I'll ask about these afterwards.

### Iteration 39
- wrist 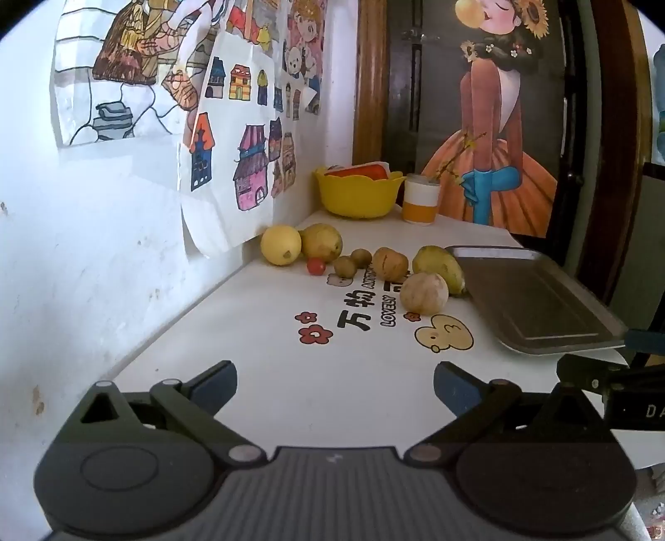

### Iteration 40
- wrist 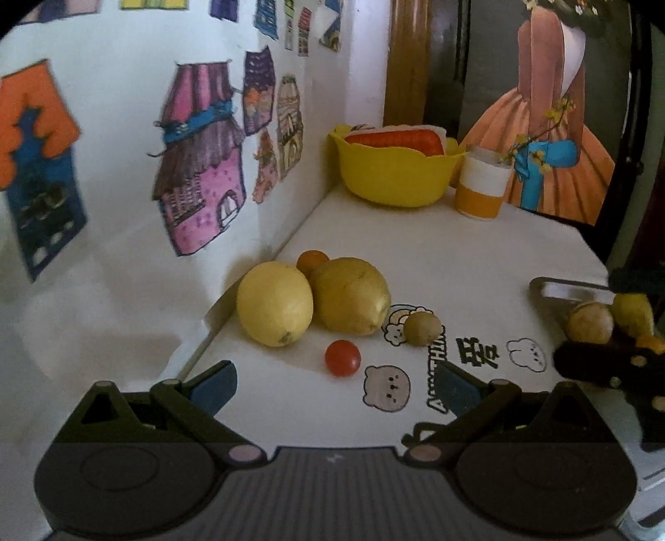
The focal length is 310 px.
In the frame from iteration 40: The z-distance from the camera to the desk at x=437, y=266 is 326mm.
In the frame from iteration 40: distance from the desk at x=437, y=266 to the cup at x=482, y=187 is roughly 189mm
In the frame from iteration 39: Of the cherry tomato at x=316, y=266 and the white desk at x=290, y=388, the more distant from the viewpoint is the cherry tomato.
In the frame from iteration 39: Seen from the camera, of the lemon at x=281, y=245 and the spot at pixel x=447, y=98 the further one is the spot at pixel x=447, y=98.
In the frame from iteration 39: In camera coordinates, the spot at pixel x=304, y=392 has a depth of 215mm.
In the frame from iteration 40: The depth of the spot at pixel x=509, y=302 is 282mm.
